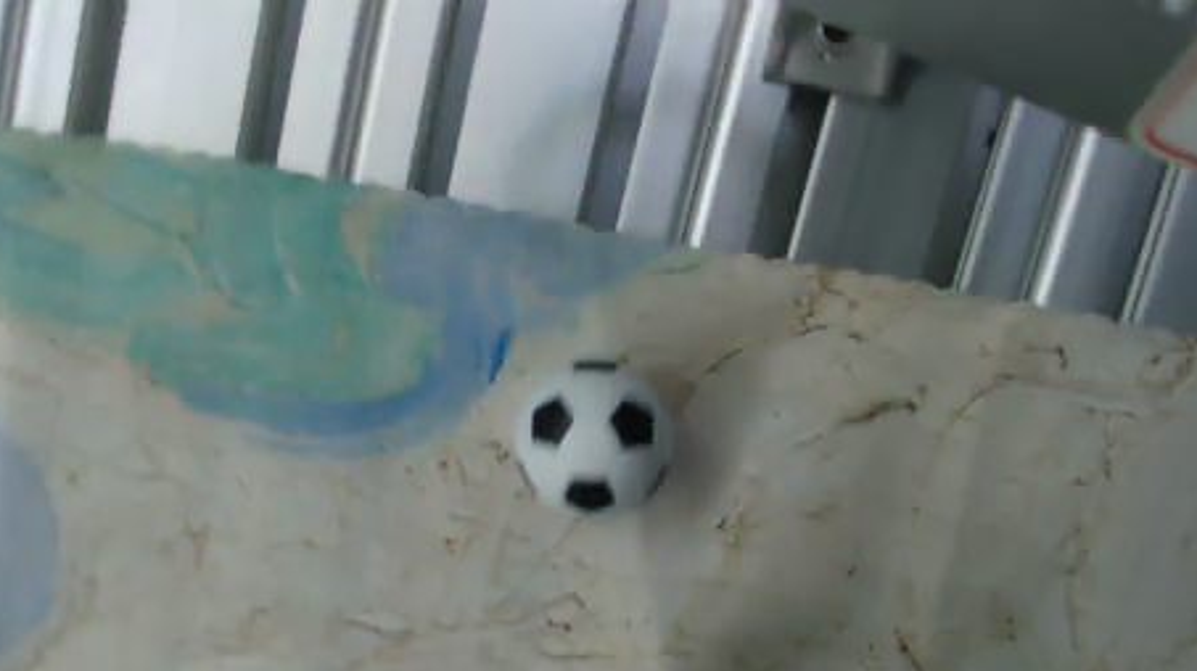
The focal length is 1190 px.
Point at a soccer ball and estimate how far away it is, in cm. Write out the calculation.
Pixel: (593, 431)
Edges: (516, 437), (669, 437)
Size in the image = 669 - 516 = 153 px
Physical size ≈ 3.3 cm
Distance from the camera = focal length * physical size / size in the image = 1190 * 3.3 / 153 = 25.7 cm
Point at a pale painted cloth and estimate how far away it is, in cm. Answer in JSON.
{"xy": [165, 595], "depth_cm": 28.9}
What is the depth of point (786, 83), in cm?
26.2
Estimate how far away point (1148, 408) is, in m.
0.272
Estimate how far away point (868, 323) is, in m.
0.271
